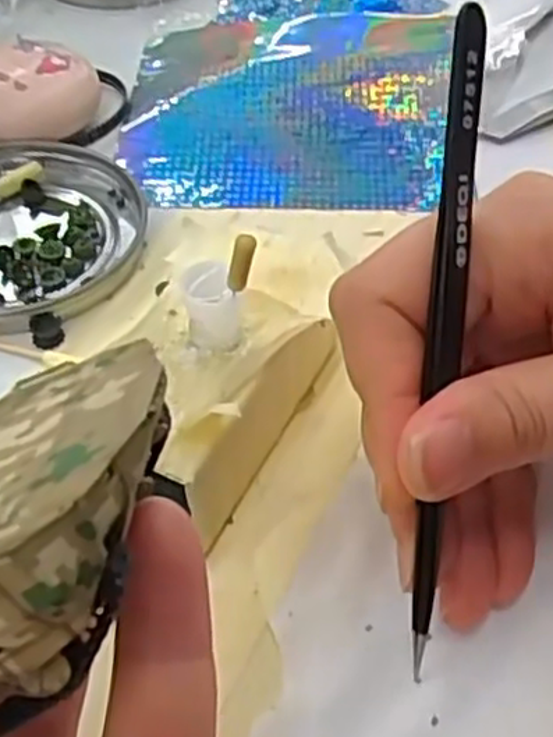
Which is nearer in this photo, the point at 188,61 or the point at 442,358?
the point at 442,358

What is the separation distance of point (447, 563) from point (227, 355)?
0.223 ft

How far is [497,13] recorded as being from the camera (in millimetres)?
353

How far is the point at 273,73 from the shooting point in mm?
336

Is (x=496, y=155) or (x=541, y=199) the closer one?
(x=541, y=199)

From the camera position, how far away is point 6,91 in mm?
305

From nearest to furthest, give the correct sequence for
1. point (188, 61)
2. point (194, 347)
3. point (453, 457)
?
point (453, 457)
point (194, 347)
point (188, 61)

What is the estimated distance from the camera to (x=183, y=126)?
326 mm

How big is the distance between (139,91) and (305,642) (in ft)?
0.727

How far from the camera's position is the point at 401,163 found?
30.7 cm

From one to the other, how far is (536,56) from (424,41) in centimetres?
4.9

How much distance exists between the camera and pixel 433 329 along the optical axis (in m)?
0.174

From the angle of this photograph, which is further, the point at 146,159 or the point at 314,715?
the point at 146,159

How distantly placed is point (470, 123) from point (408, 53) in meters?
0.185

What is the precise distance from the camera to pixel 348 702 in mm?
187

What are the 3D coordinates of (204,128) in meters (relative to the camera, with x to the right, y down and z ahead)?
(-0.025, -0.084, 0.323)

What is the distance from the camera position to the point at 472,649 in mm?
194

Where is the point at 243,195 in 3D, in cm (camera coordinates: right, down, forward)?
(-1.1, -5.7, 30.3)

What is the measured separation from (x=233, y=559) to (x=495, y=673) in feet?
0.212

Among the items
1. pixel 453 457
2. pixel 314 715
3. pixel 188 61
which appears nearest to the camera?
pixel 453 457

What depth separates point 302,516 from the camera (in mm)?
218

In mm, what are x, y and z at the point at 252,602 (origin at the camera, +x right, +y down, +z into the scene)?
(-5, 53, 205)

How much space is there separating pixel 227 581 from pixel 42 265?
12.0 cm
